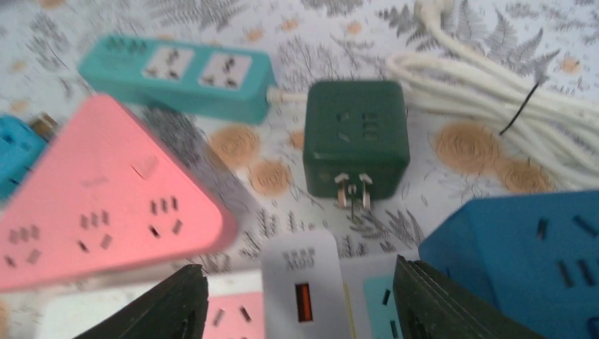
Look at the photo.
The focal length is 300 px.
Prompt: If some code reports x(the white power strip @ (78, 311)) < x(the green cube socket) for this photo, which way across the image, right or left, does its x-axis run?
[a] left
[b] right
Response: b

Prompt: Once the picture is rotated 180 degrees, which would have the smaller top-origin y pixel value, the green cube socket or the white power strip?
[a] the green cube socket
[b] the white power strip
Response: b

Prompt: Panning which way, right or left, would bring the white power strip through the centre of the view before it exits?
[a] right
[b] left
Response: b

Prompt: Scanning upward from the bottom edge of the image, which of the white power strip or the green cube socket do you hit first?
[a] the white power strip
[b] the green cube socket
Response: a

